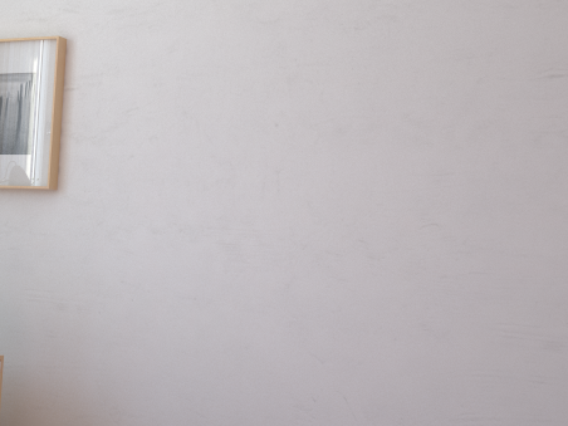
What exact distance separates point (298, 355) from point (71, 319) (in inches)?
32.4

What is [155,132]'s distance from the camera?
363 cm

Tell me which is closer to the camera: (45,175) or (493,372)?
(493,372)

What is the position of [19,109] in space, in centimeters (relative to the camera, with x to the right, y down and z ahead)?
(-91, -36, 379)

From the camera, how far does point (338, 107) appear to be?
3395 millimetres

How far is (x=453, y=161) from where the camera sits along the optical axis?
3.25 meters

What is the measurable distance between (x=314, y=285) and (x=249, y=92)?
64 cm

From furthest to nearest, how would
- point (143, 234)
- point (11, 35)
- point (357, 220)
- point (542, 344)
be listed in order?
point (11, 35) > point (143, 234) > point (357, 220) > point (542, 344)

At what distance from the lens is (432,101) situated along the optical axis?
10.8ft

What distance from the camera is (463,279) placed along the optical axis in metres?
3.22

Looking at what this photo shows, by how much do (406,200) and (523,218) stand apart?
1.10 ft

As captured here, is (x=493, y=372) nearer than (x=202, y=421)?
Yes

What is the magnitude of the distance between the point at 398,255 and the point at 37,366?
131 centimetres

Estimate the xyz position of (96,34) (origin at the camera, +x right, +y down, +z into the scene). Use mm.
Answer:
(-637, -606, 3742)

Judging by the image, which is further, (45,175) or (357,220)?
(45,175)

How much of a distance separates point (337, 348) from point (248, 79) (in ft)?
2.90

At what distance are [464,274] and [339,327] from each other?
401 millimetres

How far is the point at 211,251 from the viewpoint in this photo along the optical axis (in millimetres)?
3517

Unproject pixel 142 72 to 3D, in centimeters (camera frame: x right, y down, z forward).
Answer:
(-47, -47, 366)

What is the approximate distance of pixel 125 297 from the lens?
3624mm

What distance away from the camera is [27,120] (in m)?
3.77

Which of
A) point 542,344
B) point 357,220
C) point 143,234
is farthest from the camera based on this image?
point 143,234

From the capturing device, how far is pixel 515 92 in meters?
3.20
